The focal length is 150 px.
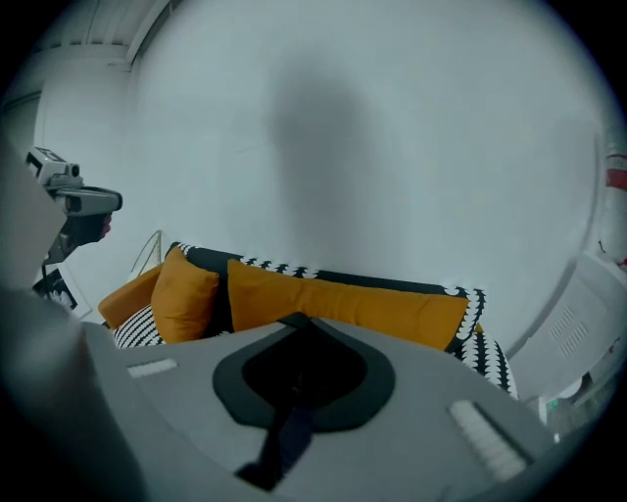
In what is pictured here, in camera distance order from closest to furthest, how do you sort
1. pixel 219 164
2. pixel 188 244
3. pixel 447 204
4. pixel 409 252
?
pixel 447 204
pixel 409 252
pixel 219 164
pixel 188 244

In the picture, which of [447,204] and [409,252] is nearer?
[447,204]

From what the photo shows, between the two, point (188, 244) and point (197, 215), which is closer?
point (197, 215)

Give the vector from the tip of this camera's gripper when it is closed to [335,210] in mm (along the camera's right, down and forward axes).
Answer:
(63, -150, 254)

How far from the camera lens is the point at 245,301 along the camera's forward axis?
0.335 meters

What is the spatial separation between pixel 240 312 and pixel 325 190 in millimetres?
374

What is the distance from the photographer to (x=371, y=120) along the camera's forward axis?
0.815ft

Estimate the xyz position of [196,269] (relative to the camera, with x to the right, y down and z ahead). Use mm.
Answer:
(-508, 87, 546)

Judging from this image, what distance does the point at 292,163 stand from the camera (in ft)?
1.176

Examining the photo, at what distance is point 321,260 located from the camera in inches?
17.34

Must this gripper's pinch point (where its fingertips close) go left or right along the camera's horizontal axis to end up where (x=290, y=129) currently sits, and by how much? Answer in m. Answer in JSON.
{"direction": "left", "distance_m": 0.052}

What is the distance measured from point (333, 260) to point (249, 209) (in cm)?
33.0

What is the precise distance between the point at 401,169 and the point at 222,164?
56.6 cm

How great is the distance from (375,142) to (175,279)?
2.880 ft

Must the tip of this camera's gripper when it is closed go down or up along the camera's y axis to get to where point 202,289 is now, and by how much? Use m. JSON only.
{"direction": "down", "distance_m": 0.108}

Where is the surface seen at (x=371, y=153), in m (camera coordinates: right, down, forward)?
(0.128, -0.209, 0.278)

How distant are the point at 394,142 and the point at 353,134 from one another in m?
0.091

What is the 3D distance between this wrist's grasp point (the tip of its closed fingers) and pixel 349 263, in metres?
0.315

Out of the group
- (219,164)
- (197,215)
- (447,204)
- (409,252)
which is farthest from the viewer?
(197,215)

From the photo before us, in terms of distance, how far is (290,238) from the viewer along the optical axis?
455 mm

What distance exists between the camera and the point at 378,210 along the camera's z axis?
319mm

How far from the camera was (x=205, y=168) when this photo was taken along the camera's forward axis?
0.497 metres

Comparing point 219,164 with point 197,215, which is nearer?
point 219,164

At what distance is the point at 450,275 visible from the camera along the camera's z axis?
0.976 feet

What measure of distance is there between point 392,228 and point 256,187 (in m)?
0.410

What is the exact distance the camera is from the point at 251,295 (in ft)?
1.100

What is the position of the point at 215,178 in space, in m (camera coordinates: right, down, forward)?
(-0.392, -0.280, 0.497)
